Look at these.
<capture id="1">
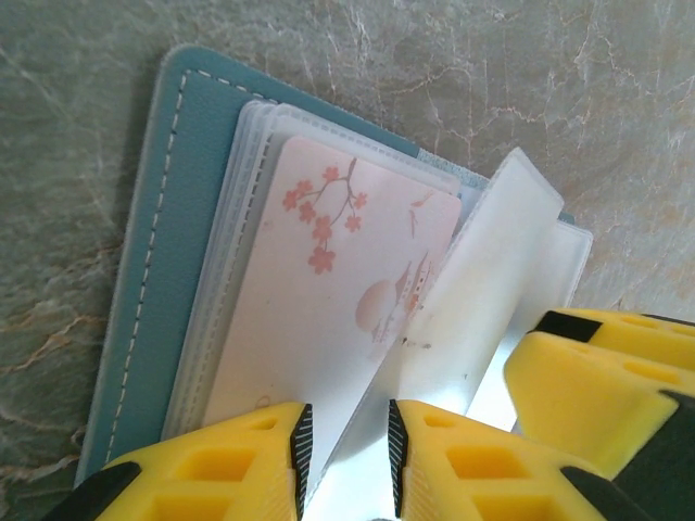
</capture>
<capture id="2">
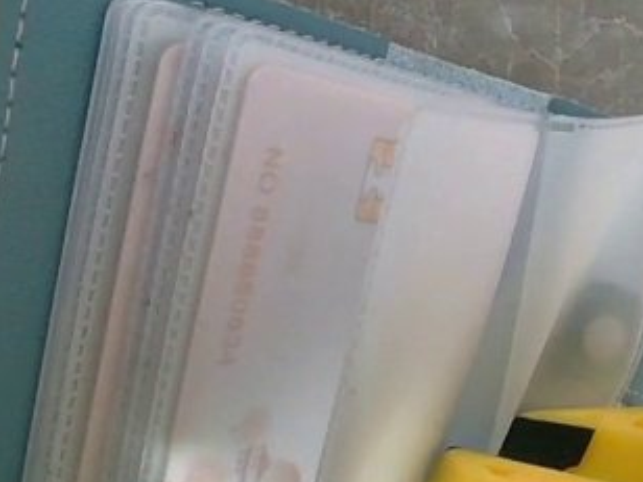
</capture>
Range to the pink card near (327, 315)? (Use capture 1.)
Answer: ~0.091 metres.
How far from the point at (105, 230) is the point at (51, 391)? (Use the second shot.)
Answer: ~0.020 metres.
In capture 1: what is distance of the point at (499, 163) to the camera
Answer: ~0.131 metres.
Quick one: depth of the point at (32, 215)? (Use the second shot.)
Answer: ~0.090 metres.
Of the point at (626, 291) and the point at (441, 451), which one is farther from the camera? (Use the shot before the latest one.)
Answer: The point at (626, 291).
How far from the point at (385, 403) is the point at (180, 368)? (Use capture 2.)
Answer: ~0.038 metres.
